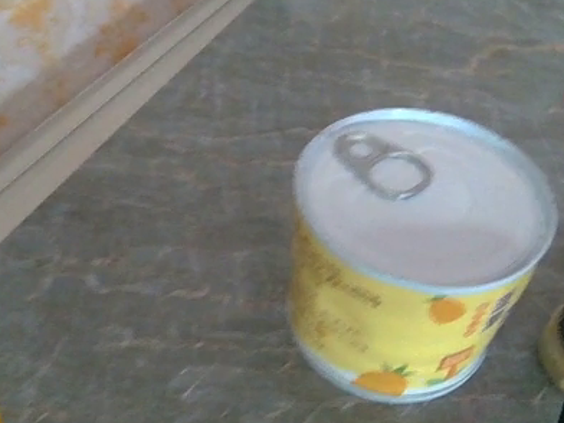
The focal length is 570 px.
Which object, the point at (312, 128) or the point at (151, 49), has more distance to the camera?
The point at (151, 49), I'd say.
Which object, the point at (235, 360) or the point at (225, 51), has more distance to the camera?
The point at (225, 51), I'd say.
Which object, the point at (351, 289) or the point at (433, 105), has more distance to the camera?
The point at (433, 105), I'd say.
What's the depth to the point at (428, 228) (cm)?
Somewhere near 15.7 centimeters.
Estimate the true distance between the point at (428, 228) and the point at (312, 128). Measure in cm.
Close to 13.8 centimeters.
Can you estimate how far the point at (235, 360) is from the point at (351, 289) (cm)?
It comes to 6.1 centimeters.
